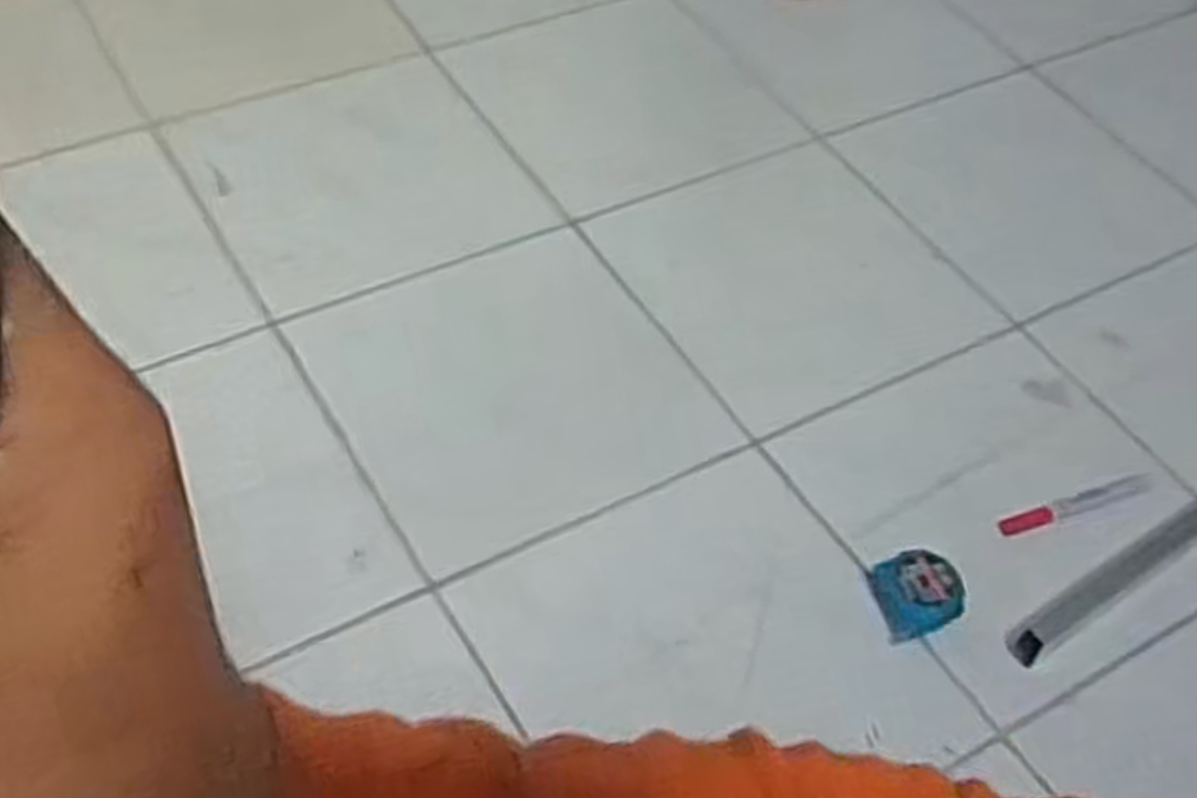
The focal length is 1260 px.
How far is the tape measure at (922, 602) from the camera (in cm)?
93.6
